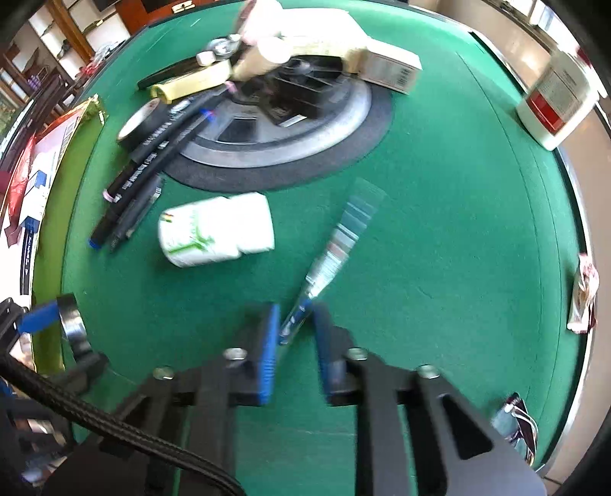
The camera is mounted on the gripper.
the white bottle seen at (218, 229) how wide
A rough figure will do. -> around 34 mm
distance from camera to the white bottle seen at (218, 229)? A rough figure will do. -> around 112 mm
